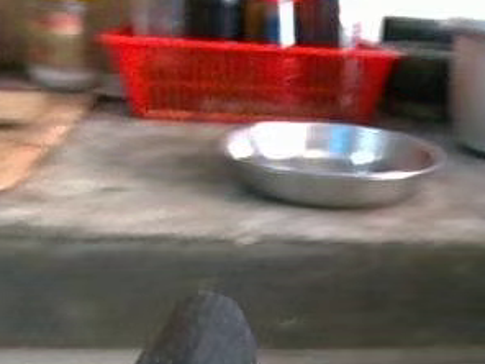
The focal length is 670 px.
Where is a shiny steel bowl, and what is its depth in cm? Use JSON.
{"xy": [364, 159], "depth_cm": 57.6}
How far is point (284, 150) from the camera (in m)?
0.573
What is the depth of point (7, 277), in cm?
38.6
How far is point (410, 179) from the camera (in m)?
0.461
